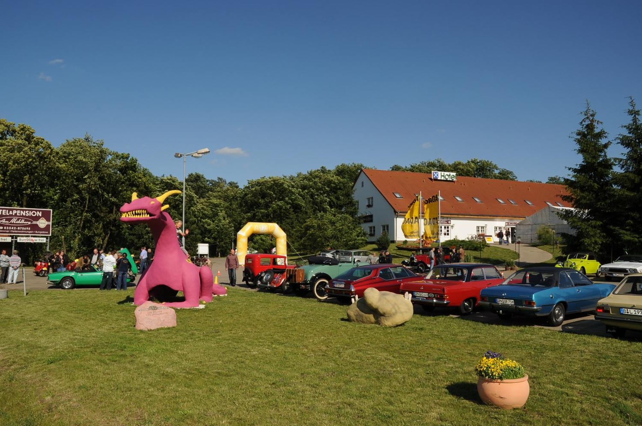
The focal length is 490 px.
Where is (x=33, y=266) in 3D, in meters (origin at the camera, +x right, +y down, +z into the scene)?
(-26.24, 4.88, 44.69)

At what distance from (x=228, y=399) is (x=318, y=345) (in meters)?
3.66

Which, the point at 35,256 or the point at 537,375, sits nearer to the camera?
the point at 537,375

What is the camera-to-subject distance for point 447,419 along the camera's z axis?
5.96 metres

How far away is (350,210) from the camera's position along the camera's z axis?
5706 cm

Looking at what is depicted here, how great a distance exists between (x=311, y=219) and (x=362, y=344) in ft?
120

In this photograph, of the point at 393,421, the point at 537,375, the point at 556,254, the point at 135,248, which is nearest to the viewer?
the point at 393,421

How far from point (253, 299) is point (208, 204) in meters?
49.6

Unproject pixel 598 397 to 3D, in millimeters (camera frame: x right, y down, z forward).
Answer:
(3822, 2546, 6727)

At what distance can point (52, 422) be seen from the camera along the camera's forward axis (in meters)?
5.99

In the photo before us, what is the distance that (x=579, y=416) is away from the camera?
606cm

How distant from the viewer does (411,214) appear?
39.8m

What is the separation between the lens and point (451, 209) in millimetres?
51938

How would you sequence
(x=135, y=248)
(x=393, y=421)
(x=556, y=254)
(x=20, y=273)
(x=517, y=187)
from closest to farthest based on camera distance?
(x=393, y=421) < (x=20, y=273) < (x=556, y=254) < (x=135, y=248) < (x=517, y=187)

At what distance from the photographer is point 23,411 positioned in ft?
21.1

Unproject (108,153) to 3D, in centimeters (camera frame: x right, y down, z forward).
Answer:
(-2067, -575, 4747)

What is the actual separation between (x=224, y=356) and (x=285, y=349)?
125 centimetres

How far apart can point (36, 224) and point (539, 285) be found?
2776 centimetres

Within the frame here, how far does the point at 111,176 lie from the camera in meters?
47.3

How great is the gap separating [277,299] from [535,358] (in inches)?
441

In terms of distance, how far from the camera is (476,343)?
10.4m

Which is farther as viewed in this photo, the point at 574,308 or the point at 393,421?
the point at 574,308

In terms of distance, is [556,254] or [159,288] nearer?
[159,288]
